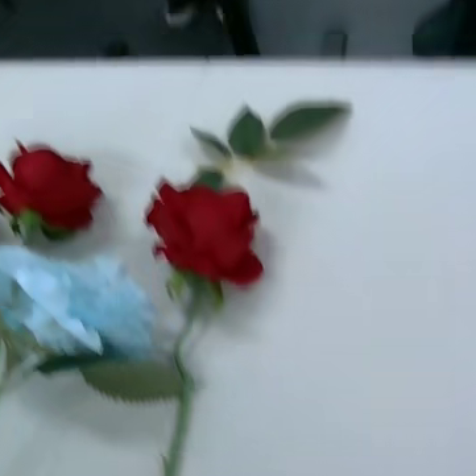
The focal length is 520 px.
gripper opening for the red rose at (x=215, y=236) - 8 cm
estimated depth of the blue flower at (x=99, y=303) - 33 cm
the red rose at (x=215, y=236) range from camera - 36 cm
